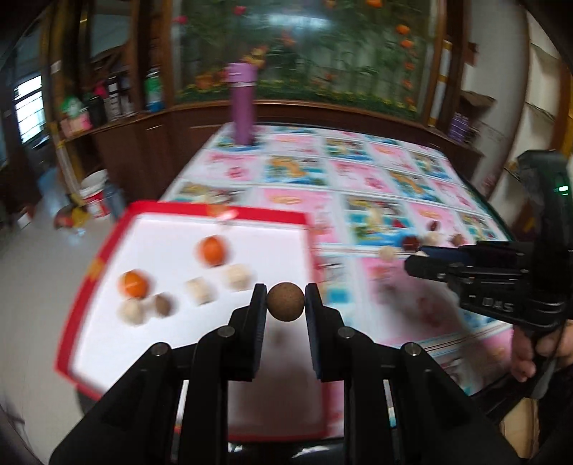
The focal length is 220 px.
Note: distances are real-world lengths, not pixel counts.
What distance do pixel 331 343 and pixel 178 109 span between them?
145.3 centimetres

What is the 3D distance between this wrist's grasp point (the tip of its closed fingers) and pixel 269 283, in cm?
10.0

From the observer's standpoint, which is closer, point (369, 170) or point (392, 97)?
point (369, 170)

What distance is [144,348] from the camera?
0.153 m

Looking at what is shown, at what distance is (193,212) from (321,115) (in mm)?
1158

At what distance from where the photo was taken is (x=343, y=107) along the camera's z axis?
3.737 ft

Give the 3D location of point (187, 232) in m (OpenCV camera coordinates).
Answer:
(-0.126, -0.004, 0.268)

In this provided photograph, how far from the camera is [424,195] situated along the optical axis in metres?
0.410

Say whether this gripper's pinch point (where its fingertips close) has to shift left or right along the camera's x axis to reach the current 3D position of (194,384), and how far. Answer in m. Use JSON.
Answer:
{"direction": "left", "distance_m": 0.026}

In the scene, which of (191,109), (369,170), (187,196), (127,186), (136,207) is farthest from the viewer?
(127,186)

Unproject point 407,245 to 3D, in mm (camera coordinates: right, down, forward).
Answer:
(171, 13, 273)

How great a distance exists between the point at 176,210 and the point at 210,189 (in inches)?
3.79

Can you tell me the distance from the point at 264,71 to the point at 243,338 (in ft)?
4.599

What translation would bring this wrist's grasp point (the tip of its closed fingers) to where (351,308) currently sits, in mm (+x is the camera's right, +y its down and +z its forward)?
(72, 42, 86)

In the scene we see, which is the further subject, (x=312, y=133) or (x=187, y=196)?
(x=312, y=133)

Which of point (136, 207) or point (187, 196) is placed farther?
point (187, 196)

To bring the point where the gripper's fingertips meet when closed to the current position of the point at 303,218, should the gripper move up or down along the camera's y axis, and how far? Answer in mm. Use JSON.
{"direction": "up", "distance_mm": 57}

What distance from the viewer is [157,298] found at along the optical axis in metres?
0.174

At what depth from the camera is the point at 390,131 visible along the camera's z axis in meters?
1.193

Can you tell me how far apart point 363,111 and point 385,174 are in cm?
95.2

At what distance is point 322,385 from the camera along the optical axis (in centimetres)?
15.3

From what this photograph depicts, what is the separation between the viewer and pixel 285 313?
0.343 ft

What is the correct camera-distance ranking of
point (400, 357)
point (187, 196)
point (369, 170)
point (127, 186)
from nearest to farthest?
point (400, 357), point (187, 196), point (369, 170), point (127, 186)

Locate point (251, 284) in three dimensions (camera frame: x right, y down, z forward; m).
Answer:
(-0.034, 0.051, 0.224)

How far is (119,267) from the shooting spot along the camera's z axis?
21.1 centimetres

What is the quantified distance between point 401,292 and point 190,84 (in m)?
1.502

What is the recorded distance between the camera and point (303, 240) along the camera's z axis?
28.2cm
